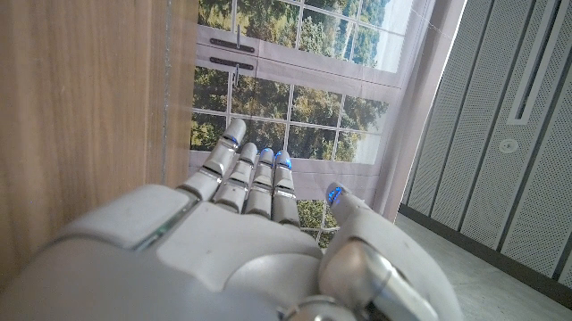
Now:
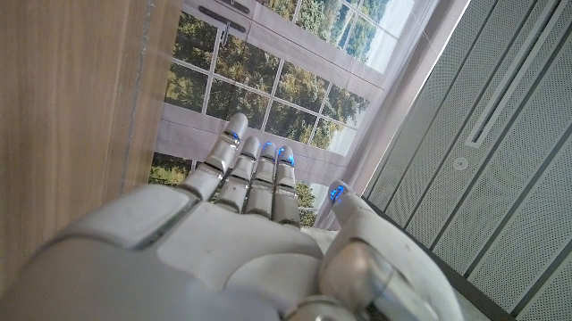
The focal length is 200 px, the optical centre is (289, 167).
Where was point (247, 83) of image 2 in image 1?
[262, 114]
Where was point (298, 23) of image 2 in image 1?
[301, 48]
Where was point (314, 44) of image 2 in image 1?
[320, 62]
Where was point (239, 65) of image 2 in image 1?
[253, 100]
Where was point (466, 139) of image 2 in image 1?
[507, 118]
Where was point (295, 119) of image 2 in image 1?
[314, 138]
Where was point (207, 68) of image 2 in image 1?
[224, 109]
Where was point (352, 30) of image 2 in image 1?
[355, 40]
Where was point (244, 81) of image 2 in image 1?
[259, 113]
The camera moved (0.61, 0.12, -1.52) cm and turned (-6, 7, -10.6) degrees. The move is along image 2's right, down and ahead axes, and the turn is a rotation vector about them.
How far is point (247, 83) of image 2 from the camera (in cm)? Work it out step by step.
In image 1: (262, 114)
Lens distortion: small, but non-square pixels can throw off triangulation
Depth ~ 63.8 cm
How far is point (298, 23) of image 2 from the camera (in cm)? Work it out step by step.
In image 1: (301, 48)
Lens distortion: small, but non-square pixels can throw off triangulation
Depth ~ 61.9 cm
